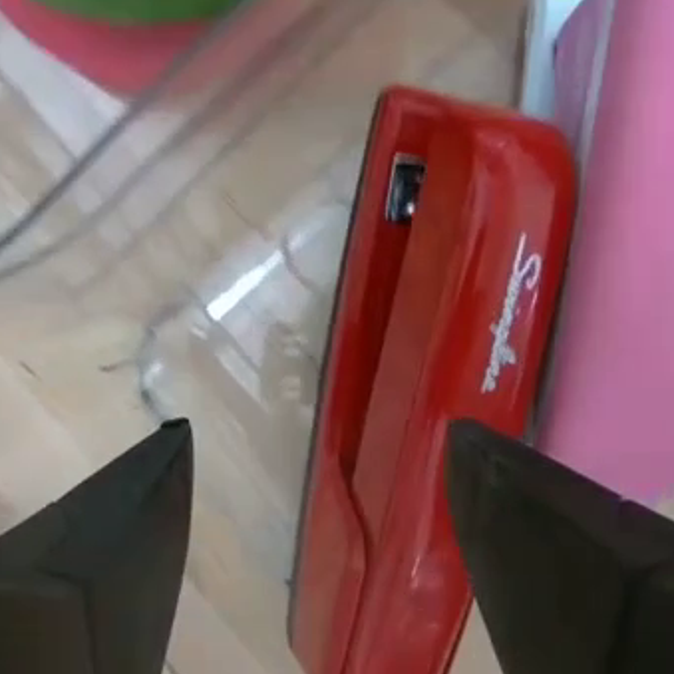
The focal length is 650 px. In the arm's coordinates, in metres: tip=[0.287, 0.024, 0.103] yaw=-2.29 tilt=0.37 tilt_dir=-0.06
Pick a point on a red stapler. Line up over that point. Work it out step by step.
Red stapler: pixel (428, 374)
Where the gripper would land: (364, 384)
Offset right in the image ~ 0.017 m
Offset up in the image ~ 0.007 m
Image right, in the arm's axes = (cos(yaw), sin(yaw)) = (cos(-2.29), sin(-2.29)) = (-0.659, -0.752)
Image up, in the arm's axes = (-sin(yaw), cos(yaw)) = (0.752, -0.659)
Move = offset right * image right + offset up * image up = 0.017 * (-0.659, -0.752) + 0.007 * (0.752, -0.659) = (-0.006, -0.017) m
Goal = tip + move = (0.287, 0.024) + (-0.006, -0.017) = (0.281, 0.007) m
Length of the move = sqrt((-0.006)**2 + (-0.017)**2) = 0.018 m
Lined up already (within 0.02 m)? 0.018 < 0.02, so yes
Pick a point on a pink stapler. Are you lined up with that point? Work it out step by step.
Pink stapler: pixel (657, 235)
Where the gripper would land: (364, 384)
Offset right in the image ~ 0.064 m
Offset up in the image ~ 0.039 m
Image right, in the arm's axes = (cos(yaw), sin(yaw)) = (cos(-2.29), sin(-2.29)) = (-0.659, -0.752)
Image up, in the arm's axes = (-sin(yaw), cos(yaw)) = (0.752, -0.659)
Move = offset right * image right + offset up * image up = 0.064 * (-0.659, -0.752) + 0.039 * (0.752, -0.659) = (-0.013, -0.074) m
Goal = tip + move = (0.287, 0.024) + (-0.013, -0.074) = (0.274, -0.050) m
Length of the move = sqrt((-0.013)**2 + (-0.074)**2) = 0.075 m
Lined up (within 0.02 m)? 0.075 >= 0.02, so no
